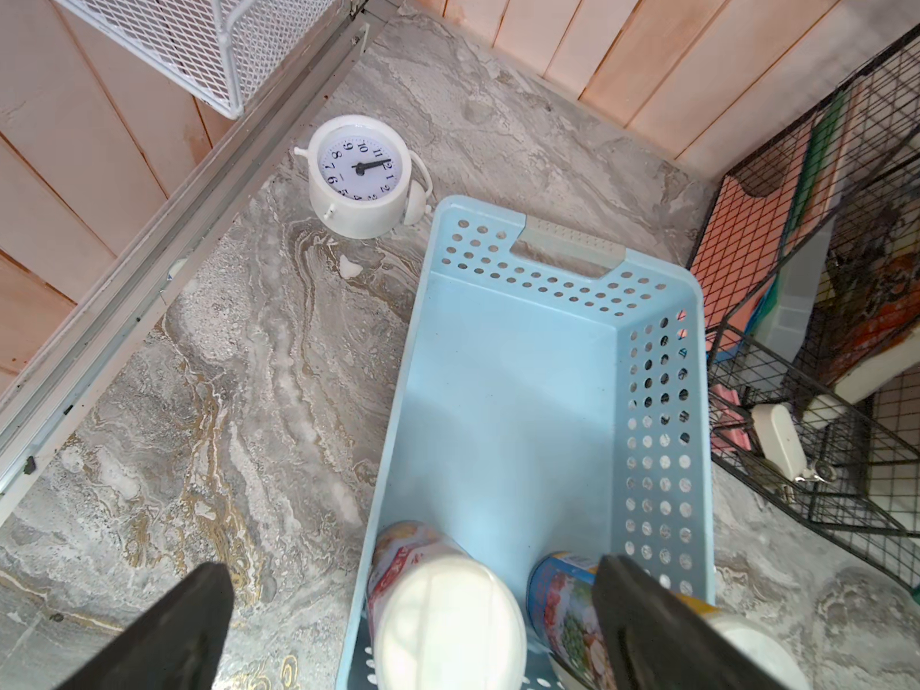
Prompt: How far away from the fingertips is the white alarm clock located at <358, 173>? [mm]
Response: 304

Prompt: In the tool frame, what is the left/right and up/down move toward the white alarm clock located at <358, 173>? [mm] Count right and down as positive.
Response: [-46, -67]

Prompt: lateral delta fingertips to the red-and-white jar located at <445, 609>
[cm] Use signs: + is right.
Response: 1.4

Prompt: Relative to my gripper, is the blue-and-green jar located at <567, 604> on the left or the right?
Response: right

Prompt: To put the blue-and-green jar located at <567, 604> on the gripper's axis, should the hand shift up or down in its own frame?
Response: down

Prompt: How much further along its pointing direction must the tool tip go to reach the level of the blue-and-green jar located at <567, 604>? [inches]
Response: 3.4

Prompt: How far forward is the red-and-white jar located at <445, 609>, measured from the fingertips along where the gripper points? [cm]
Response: 3.7

